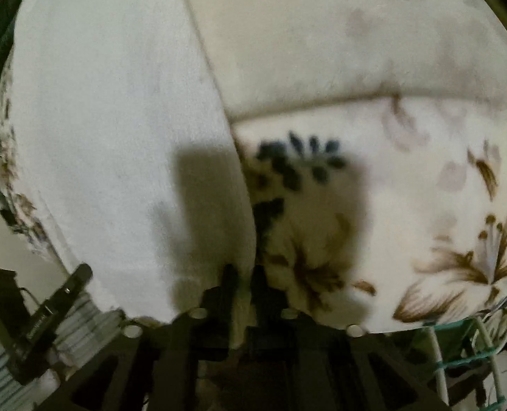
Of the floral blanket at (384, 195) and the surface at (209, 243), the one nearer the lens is the floral blanket at (384, 195).
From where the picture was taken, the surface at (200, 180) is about 9.7 cm away.
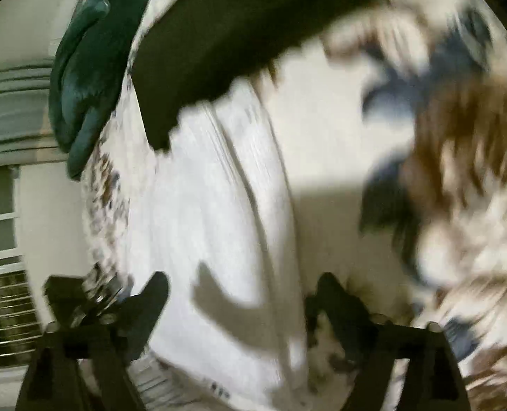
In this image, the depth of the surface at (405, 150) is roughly 10.9 cm.
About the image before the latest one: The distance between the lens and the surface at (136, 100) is 8.5 cm.
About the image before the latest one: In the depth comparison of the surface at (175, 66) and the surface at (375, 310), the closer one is the surface at (175, 66).
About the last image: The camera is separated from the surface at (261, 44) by 14.4 cm.
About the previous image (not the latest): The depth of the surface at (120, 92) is 8.5 cm.
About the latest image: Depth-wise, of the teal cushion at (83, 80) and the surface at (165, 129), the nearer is the surface at (165, 129).
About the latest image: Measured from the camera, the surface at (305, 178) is 16.2 cm away.
